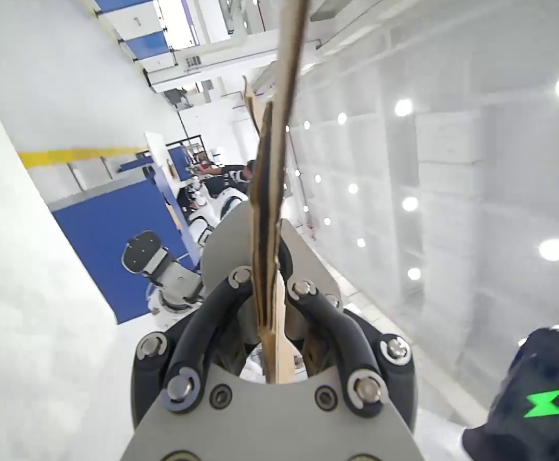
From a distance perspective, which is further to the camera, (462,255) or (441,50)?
(462,255)

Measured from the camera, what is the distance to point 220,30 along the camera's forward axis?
5.573 metres

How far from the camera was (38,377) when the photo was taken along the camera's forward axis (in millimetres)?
347

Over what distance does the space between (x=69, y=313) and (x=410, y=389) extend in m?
0.608

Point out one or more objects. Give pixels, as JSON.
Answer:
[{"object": "carton", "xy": [274, 193]}]

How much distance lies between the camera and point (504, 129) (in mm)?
3612

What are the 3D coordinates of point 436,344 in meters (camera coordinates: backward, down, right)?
(-5.986, 2.741, 3.776)

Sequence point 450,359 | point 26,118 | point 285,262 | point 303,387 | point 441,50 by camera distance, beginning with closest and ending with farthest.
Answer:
1. point 303,387
2. point 285,262
3. point 26,118
4. point 441,50
5. point 450,359

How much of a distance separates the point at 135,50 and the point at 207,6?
2037 millimetres

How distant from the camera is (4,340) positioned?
0.313 meters

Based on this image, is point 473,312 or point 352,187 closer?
point 473,312

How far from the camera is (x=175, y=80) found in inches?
222.49

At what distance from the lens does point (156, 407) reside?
58 millimetres

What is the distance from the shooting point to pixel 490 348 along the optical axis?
4882 millimetres

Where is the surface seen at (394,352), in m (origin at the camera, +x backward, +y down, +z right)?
(-0.073, 0.036, 0.033)

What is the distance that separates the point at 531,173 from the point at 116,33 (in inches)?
286.38

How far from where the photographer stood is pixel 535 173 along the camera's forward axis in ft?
11.322

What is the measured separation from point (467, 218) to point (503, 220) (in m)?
0.537
